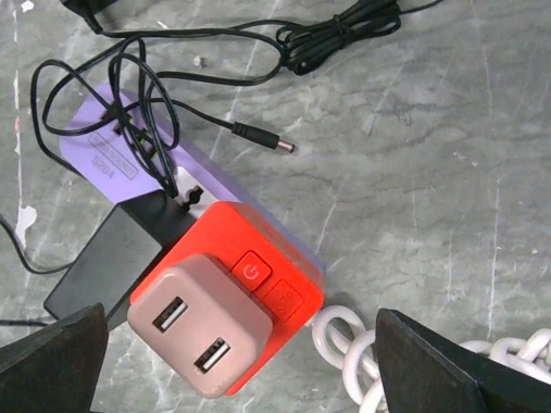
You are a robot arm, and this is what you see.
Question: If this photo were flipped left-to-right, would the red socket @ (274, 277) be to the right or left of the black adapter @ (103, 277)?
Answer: left

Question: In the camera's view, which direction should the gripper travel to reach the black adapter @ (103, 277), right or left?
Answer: left

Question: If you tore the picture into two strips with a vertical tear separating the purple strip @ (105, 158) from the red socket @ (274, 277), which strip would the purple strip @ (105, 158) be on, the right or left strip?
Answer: left

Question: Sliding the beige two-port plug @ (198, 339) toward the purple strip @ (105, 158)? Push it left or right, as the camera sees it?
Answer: left

